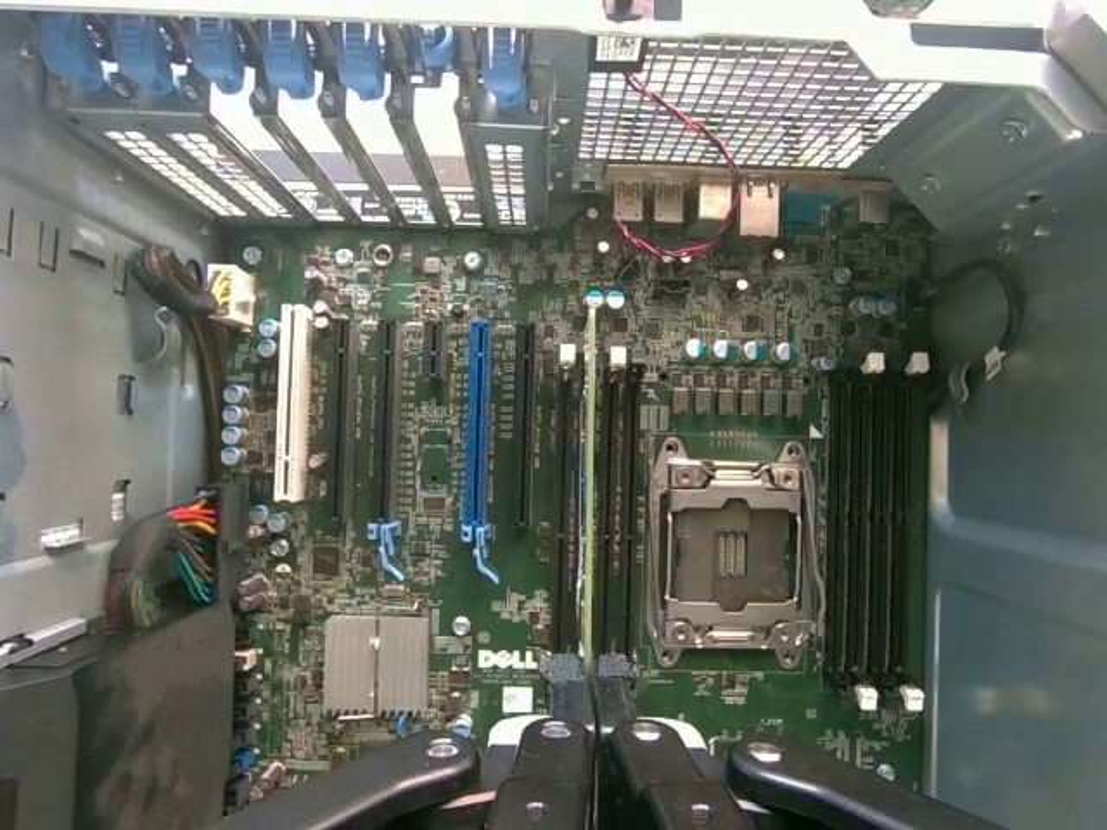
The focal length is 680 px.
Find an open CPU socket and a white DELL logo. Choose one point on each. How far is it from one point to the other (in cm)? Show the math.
Open CPU socket: pixel (730, 552), depth ≈ 30.6 cm
White DELL logo: pixel (500, 661), depth ≈ 30.5 cm
Gap across the image ≈ 11.4 cm
Depth gap = 30.6 - 30.5 = 0.1 cm
Total distance = √(gap across the image² + depth gap²) = √(11.4² + 0.1²) = 11.4 cm
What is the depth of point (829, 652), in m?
0.305
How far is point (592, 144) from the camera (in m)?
0.262
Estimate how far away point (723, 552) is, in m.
0.306
